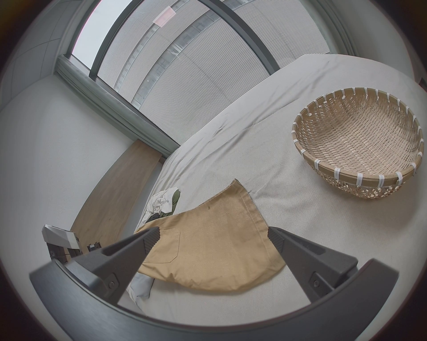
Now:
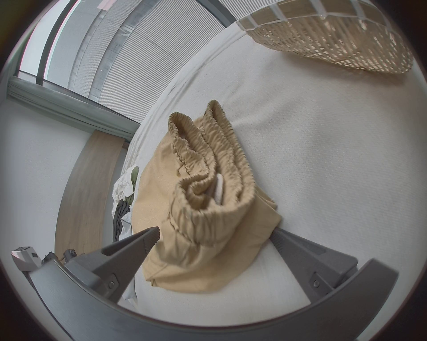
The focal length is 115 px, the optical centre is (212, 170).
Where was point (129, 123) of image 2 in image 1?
[170, 142]
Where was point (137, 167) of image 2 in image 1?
[178, 191]
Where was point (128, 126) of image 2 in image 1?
[168, 144]
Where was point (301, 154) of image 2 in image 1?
[301, 232]
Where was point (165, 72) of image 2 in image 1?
[211, 105]
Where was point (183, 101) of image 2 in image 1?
[233, 153]
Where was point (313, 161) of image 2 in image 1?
[305, 237]
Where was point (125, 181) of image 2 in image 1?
[165, 199]
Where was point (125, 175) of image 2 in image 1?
[165, 194]
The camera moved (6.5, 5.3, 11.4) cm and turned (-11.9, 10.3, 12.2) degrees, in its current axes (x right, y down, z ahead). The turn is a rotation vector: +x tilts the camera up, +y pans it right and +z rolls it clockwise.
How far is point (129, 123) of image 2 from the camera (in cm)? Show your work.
Match in image 1: (170, 142)
Lens distortion: too large to triangulate
Depth by eye: about 103.9 cm
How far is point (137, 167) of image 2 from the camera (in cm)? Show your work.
Match in image 1: (178, 191)
Lens distortion: too large to triangulate
Depth by eye: about 45.9 cm
